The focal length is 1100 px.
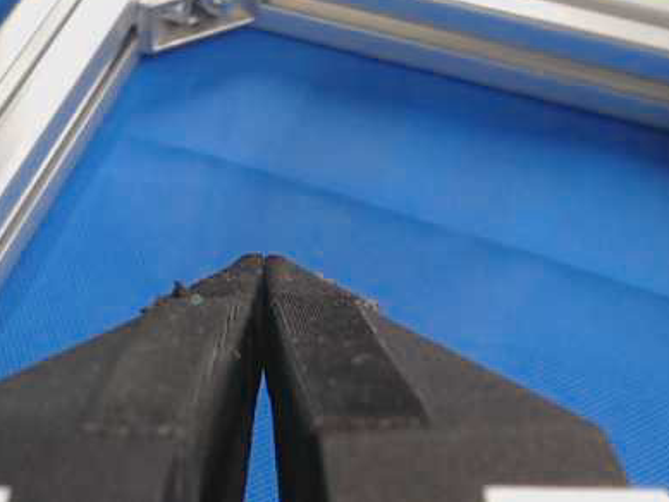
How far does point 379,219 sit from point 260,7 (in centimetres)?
9.0

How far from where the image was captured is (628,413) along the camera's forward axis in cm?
27.5

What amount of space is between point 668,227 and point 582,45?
2.35 inches

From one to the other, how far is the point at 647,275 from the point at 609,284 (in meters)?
0.012

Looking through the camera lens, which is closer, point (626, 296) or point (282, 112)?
point (626, 296)

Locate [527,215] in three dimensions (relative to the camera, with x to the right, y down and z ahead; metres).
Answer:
(0.054, -0.010, 0.315)

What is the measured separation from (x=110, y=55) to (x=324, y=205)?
79 millimetres

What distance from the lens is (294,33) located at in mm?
355

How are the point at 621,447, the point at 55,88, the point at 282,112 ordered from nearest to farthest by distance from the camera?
the point at 621,447 < the point at 55,88 < the point at 282,112

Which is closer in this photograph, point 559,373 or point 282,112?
point 559,373

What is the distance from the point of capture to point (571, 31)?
32.7cm

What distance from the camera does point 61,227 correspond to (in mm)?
293

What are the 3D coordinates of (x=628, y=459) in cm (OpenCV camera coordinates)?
(7.0, 5.0, 26.7)

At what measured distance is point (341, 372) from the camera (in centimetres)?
9.1

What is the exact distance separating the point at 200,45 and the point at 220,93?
0.96 inches

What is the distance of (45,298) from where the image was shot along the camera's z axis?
27.8cm

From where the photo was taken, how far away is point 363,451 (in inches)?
2.88

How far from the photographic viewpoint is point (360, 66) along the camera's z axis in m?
0.351

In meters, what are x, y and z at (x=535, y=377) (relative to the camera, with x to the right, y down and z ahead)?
(0.050, 0.032, 0.279)

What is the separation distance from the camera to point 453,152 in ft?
1.080

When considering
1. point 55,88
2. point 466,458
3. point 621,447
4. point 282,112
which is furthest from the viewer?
point 282,112

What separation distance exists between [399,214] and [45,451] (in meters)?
0.243

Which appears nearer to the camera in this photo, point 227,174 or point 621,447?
point 621,447
